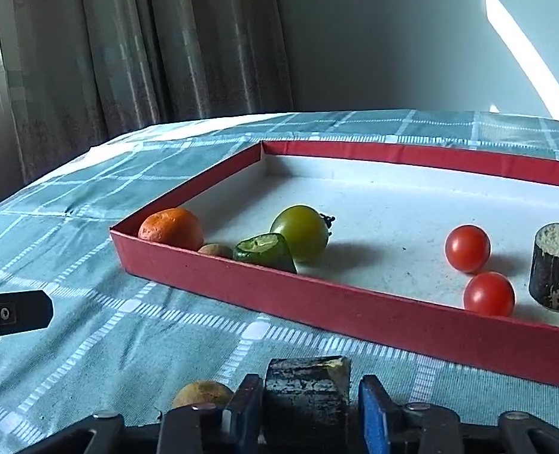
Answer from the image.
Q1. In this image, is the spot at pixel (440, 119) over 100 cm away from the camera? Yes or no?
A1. No

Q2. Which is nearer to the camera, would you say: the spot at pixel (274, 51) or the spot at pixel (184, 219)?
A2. spot at pixel (184, 219)

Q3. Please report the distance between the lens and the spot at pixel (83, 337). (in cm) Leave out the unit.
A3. 24.0

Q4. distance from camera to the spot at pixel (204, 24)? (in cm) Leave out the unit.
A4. 114.3

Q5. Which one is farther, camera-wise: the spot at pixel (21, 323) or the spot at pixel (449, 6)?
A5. spot at pixel (449, 6)

